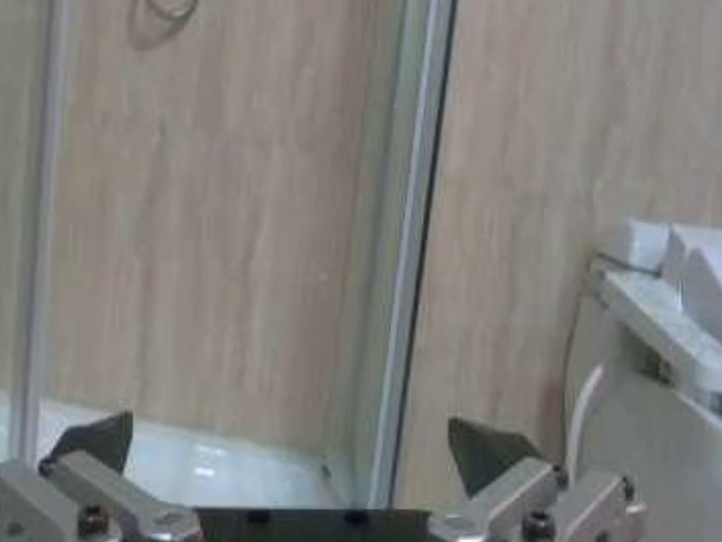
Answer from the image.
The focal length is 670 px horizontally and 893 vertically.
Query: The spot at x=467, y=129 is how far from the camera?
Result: 4.1 ft
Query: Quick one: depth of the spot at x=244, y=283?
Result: 4.0 ft
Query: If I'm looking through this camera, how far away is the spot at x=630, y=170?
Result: 4.3 ft
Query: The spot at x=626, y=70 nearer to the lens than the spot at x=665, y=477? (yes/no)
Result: No
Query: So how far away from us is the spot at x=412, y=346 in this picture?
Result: 3.0 ft
